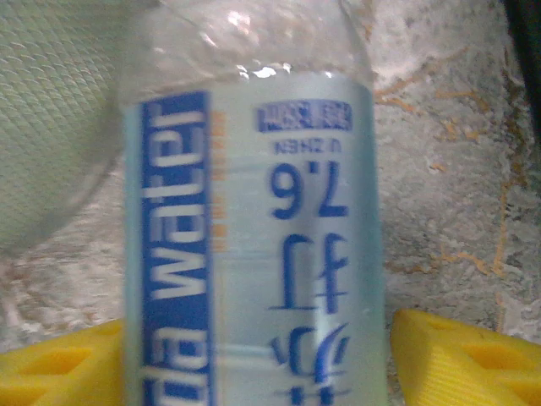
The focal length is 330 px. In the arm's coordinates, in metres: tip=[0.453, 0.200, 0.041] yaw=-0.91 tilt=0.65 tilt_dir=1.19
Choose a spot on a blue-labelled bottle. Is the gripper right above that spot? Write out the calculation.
Blue-labelled bottle: pixel (254, 278)
Where the gripper would land: (275, 328)
Error right in the image ≈ 0.011 m (as if seen from straight overhead; perspective puts the point's pixel left of the landing spot)
Error up in the image ≈ 0.018 m
Image right, in the arm's axes = (cos(yaw), sin(yaw)) = (cos(-0.91), sin(-0.91)) = (0.614, -0.790)
Image up, in the arm's axes = (-sin(yaw), cos(yaw)) = (0.790, 0.614)
Move = error right × image right + error up × image up = 0.011 × (0.614, -0.790) + 0.018 × (0.790, 0.614) = (0.021, 0.002) m
Target = tip + move = (0.453, 0.200) + (0.021, 0.002) = (0.474, 0.202) m
Distance to move = √(0.021² + 0.002²) = 0.021 m
Lined up (within 0.02 m)? 0.021 ≥ 0.02, so no
